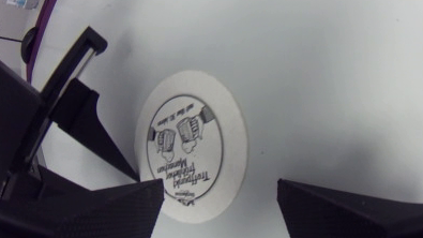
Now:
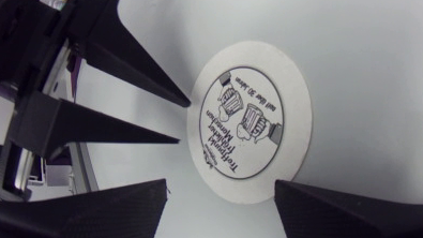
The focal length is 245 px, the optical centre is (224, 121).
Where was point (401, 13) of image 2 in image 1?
[335, 41]
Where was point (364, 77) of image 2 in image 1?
[293, 98]
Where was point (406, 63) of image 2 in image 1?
[333, 88]
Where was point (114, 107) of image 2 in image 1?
hidden
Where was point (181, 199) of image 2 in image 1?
hidden
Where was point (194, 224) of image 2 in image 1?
hidden
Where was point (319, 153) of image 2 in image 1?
[250, 162]
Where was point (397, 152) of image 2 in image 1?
[319, 165]
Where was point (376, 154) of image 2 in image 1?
[300, 166]
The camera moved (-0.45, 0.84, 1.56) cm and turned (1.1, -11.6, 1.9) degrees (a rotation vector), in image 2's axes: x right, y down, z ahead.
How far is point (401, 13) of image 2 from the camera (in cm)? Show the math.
Match in image 1: (335, 41)
Lens distortion: too large to triangulate
Depth by eye ≈ 7.9 cm
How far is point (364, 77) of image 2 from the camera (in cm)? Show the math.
Match in image 1: (293, 98)
Lens distortion: too large to triangulate
Depth by eye ≈ 9.4 cm
